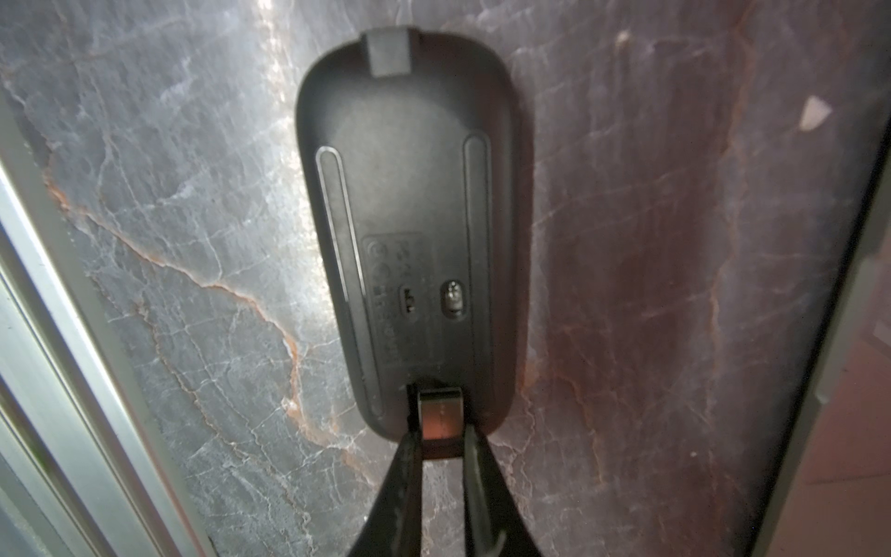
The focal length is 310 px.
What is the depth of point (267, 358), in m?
0.116
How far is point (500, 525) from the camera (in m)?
0.060
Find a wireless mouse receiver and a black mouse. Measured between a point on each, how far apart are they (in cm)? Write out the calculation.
Wireless mouse receiver: at (439, 419), depth ~ 8.9 cm
Black mouse: at (409, 192), depth ~ 7.1 cm
Difference in the image plane ~ 5.6 cm
Depth difference = 8.9 - 7.1 = 1.8 cm
Straight-line distance = sqrt(difference in the image plane**2 + depth difference**2) = sqrt(5.6**2 + 1.8**2) = 5.9 cm
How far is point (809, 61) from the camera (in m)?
0.088
